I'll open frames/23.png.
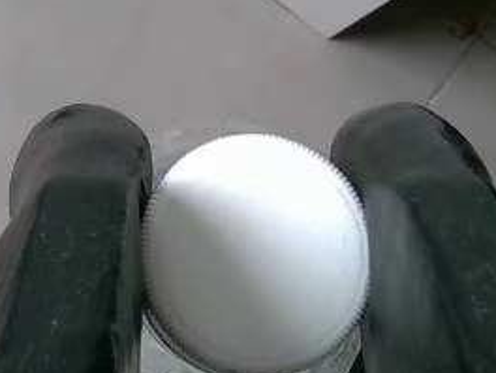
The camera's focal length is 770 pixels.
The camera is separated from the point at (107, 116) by 9.2 cm.
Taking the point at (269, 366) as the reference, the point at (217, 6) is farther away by 59.0 cm.
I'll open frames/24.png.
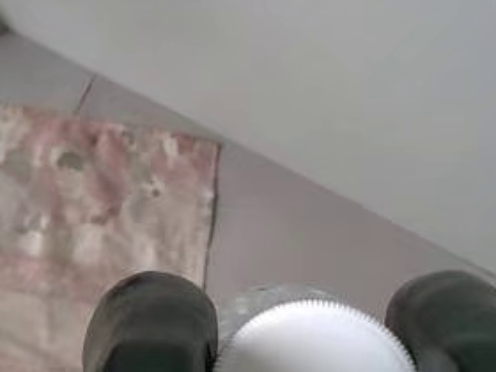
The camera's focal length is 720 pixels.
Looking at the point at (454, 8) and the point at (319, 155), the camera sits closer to the point at (454, 8).
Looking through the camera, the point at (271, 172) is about 67.5 cm away.
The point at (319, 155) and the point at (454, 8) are 29.6 cm apart.
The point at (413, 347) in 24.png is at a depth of 8.4 cm.
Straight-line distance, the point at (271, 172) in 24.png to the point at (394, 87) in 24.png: 29.2 cm.
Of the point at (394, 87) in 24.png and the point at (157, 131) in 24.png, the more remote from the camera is the point at (157, 131) in 24.png.
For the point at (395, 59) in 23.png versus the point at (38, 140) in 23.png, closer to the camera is the point at (38, 140) in 23.png.
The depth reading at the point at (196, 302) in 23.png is 8.2 cm.
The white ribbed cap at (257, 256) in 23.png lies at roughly 8.2 cm from the camera.
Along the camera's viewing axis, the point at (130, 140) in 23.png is 8.9 cm out.
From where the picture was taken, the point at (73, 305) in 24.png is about 64.9 cm away.
